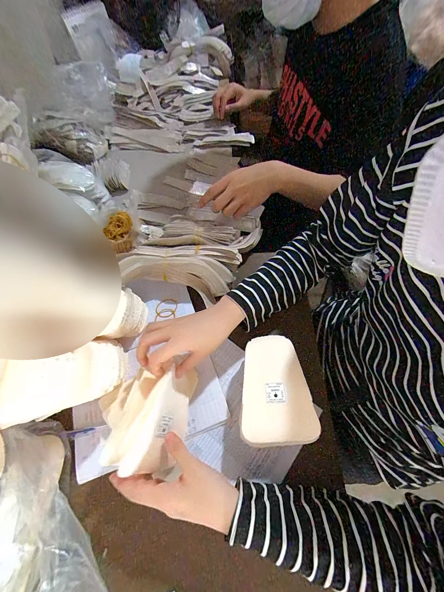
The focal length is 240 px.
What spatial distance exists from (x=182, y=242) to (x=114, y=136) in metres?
0.488

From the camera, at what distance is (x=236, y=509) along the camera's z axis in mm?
256

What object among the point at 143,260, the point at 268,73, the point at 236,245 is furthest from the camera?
the point at 268,73

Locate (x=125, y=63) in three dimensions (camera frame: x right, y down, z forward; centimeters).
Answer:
(-33.1, -79.8, 81.0)

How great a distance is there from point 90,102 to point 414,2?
140.3 centimetres

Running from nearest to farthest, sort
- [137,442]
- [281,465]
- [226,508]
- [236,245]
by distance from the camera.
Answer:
1. [226,508]
2. [137,442]
3. [281,465]
4. [236,245]

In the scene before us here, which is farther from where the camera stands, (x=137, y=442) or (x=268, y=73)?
(x=268, y=73)

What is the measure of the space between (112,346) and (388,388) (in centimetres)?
38.4

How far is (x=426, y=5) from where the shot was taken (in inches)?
39.07

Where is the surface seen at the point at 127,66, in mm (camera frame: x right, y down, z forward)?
(-325, -789, 812)

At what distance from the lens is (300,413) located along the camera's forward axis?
1.060 feet

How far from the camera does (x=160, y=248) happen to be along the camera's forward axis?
0.469 metres

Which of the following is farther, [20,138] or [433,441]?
[20,138]

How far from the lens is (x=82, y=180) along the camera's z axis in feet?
1.625

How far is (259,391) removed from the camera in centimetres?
34.1

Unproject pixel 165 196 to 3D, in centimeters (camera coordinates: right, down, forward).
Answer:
(-14.2, -25.0, 59.4)

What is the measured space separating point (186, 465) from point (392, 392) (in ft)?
0.885

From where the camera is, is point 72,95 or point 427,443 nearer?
point 427,443

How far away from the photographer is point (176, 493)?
26.7 cm

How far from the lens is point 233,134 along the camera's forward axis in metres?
0.686

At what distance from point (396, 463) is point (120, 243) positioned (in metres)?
0.612

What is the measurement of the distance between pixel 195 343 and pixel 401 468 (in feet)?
1.244

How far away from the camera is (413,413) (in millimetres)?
266
